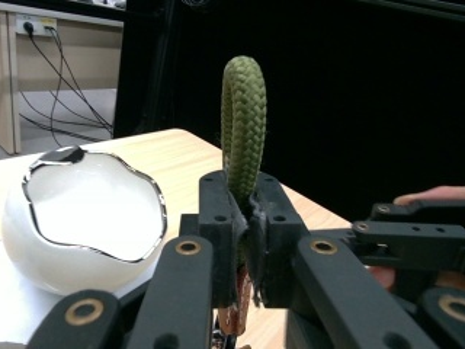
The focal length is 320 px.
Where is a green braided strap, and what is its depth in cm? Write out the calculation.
Position in the image: (243, 93)
Edges: (243, 57), (243, 207)
Size in pixels = 207 - 57 = 150 px
Real size ≈ 4.2 cm
Depth = focal length * real size / size in pixels = 320 * 4.2 / 150 = 9.0 cm
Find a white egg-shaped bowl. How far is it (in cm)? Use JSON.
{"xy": [85, 221], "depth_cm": 30.6}
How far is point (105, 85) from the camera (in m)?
1.75
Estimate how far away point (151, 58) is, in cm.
138.9
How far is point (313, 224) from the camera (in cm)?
47.1
